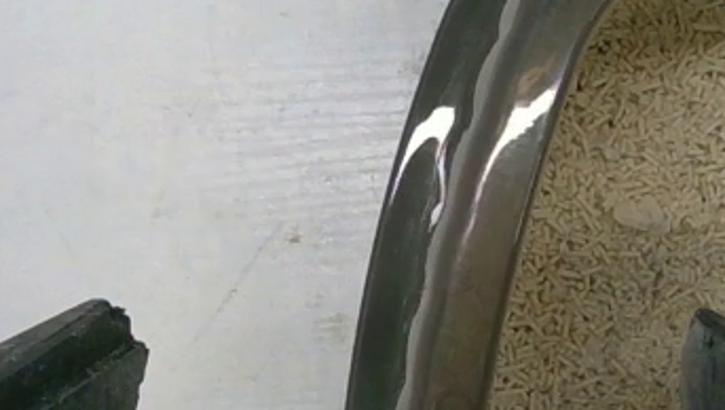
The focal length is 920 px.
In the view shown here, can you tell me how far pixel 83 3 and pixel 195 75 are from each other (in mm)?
47

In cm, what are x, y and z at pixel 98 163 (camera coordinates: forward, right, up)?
(31.1, -8.7, 1.4)

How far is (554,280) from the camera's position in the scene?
0.255m

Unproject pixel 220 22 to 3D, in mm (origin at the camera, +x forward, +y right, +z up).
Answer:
(301, -45, 59)

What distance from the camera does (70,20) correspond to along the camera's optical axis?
31.3cm

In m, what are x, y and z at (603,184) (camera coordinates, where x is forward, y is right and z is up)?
(0.250, 0.067, 0.006)

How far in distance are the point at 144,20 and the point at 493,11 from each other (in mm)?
164

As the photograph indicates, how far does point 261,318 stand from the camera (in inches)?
11.71

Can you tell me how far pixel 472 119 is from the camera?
0.170m

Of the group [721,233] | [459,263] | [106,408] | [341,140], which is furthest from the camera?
[341,140]

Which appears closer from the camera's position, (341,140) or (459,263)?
(459,263)

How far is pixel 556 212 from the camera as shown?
25.2 centimetres

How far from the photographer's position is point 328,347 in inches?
11.49

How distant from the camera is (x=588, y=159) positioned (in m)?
0.251

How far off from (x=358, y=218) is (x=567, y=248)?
69 millimetres

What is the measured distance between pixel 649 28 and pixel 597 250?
0.064 metres

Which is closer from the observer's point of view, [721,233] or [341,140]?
[721,233]

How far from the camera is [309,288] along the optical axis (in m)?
0.294

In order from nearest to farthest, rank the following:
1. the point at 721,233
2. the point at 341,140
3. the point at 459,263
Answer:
the point at 459,263 < the point at 721,233 < the point at 341,140

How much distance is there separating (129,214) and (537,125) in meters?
0.179

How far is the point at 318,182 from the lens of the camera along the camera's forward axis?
29.3 cm

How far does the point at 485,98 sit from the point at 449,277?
0.034m

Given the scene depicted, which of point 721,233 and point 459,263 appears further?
point 721,233
